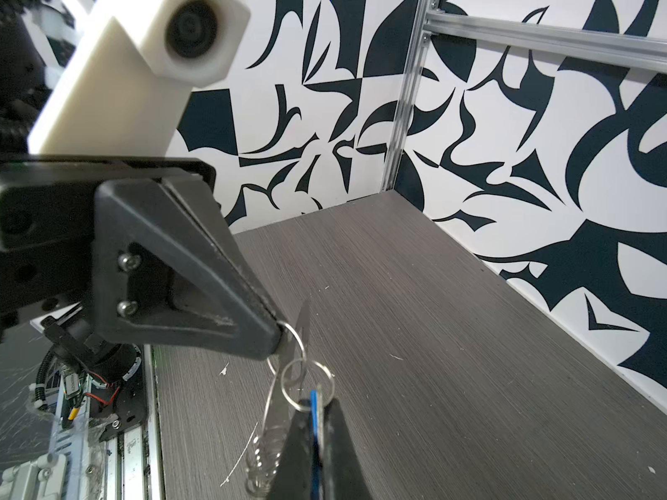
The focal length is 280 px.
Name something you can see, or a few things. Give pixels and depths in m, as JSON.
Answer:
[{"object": "blue-tagged key", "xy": [315, 411], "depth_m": 0.083}]

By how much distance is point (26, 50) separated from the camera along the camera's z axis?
118mm

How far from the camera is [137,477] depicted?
33.8cm

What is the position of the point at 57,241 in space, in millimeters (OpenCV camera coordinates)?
(-94, -3, 89)

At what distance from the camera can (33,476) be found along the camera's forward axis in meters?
0.306

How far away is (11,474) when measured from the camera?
0.302 meters

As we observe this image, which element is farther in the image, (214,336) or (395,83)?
(395,83)

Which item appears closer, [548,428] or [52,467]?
[52,467]

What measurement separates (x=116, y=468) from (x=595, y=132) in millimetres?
855

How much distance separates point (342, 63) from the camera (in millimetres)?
657

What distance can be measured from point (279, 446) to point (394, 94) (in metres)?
0.804

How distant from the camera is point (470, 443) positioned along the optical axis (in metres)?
0.411

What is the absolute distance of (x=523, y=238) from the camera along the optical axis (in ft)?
2.078

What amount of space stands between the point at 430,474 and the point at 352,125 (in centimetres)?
71.9

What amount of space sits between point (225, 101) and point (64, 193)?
57.8 cm

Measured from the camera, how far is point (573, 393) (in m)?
0.482

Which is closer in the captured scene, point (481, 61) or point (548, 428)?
point (548, 428)

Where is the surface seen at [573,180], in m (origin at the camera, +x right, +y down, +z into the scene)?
(0.432, -0.117, 0.535)
